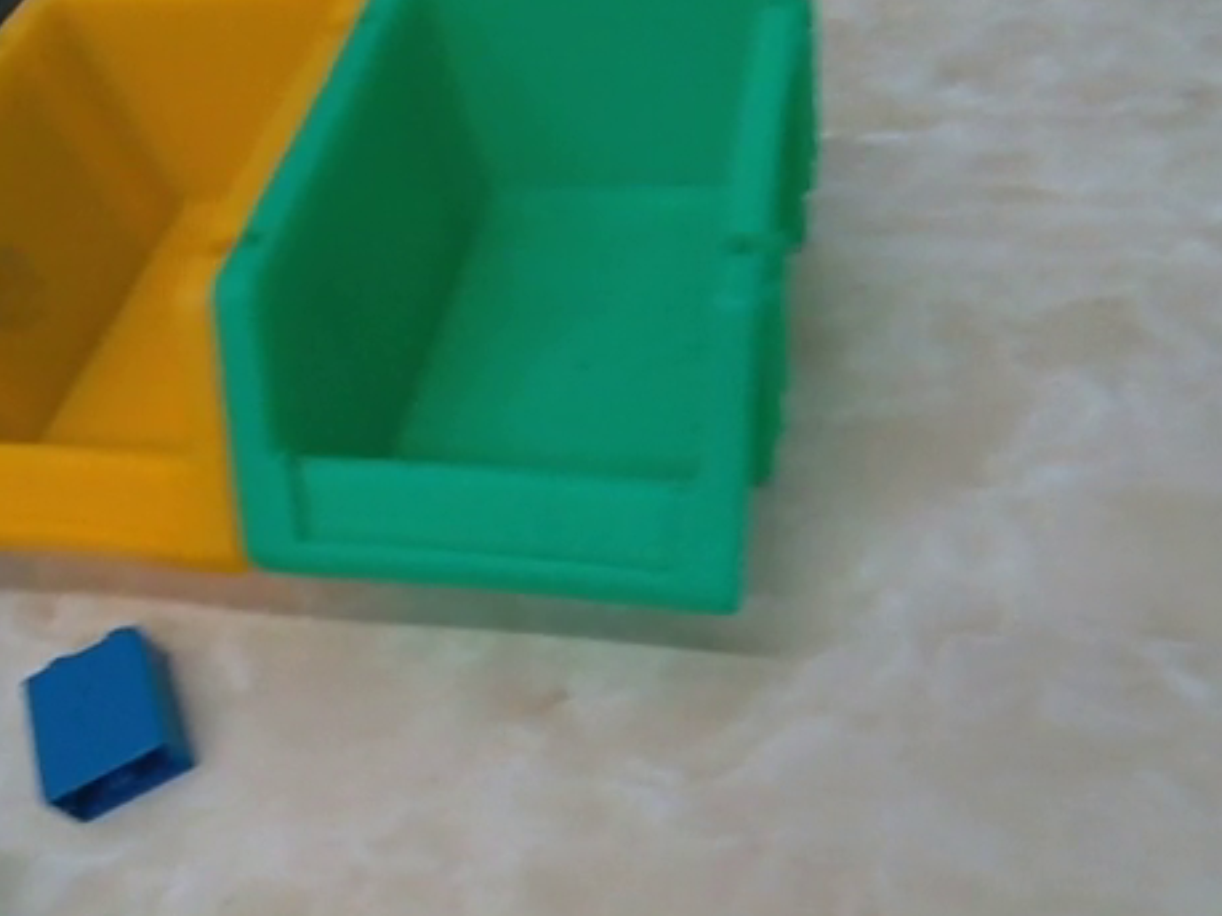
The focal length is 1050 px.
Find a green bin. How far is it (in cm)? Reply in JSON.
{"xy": [501, 280], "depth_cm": 33.1}
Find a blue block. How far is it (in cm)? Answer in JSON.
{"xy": [110, 738], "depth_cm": 25.1}
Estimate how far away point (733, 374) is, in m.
0.21
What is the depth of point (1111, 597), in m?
0.25
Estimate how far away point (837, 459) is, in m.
0.28
